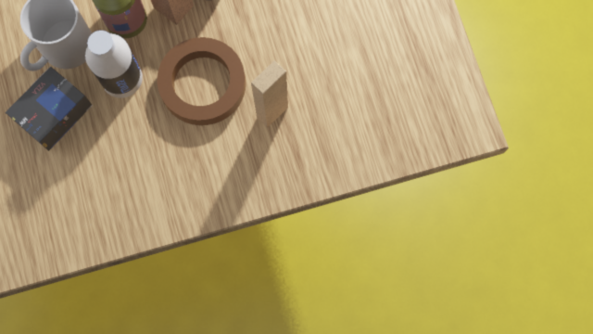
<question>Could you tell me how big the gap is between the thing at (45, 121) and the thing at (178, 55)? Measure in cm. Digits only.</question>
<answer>9.1</answer>
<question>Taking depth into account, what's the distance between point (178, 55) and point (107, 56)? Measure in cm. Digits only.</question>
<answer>11.8</answer>
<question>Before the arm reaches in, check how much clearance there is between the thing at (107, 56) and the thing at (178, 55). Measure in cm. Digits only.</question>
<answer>2.4</answer>
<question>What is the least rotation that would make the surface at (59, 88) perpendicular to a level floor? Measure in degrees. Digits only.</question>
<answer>90</answer>
